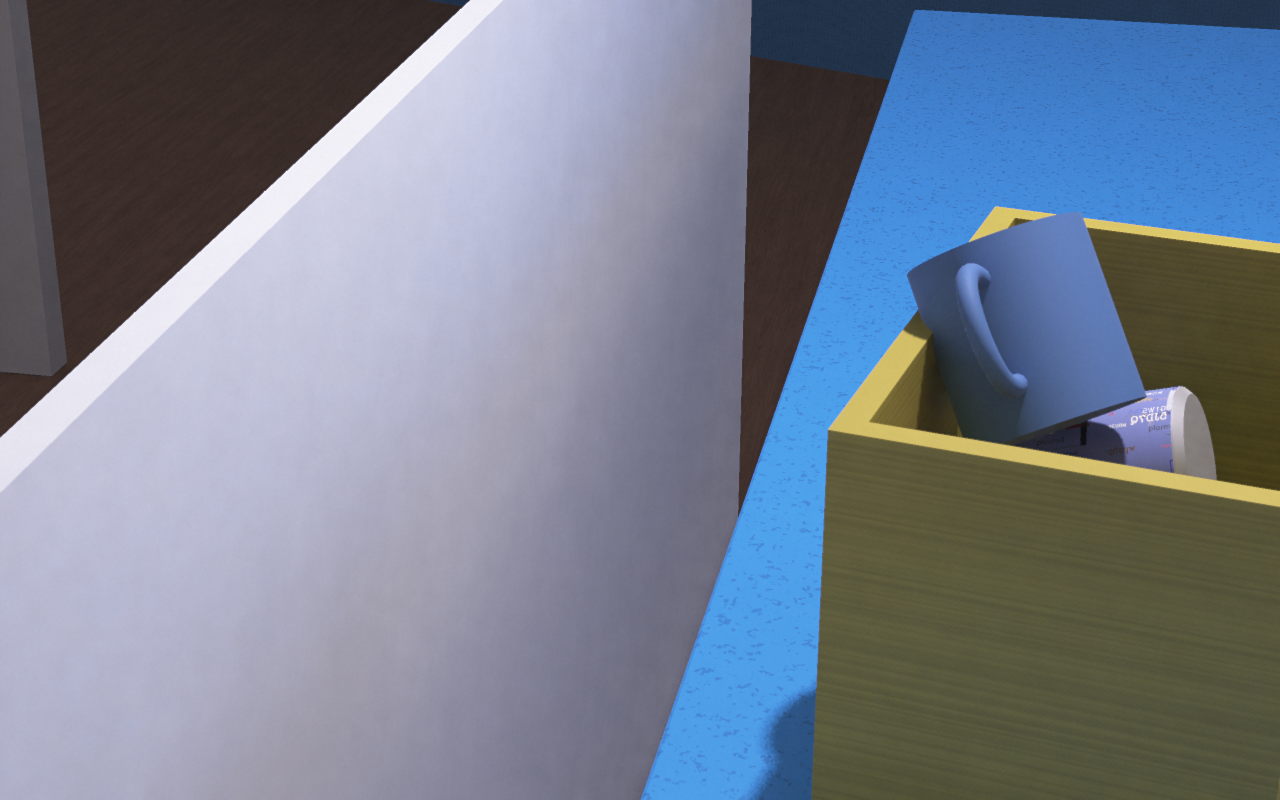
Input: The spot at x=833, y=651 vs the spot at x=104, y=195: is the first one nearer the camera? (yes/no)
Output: yes
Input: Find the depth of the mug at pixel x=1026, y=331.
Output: about 39.0 in
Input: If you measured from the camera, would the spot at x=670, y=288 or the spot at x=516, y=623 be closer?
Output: the spot at x=516, y=623
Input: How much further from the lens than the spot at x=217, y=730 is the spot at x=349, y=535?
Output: about 6.7 in
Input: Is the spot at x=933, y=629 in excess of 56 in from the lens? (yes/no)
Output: no
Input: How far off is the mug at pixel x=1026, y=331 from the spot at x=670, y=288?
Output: about 43.9 in
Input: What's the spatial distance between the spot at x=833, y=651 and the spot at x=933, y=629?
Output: about 1.9 in
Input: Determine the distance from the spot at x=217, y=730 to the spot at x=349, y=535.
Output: about 7.5 in
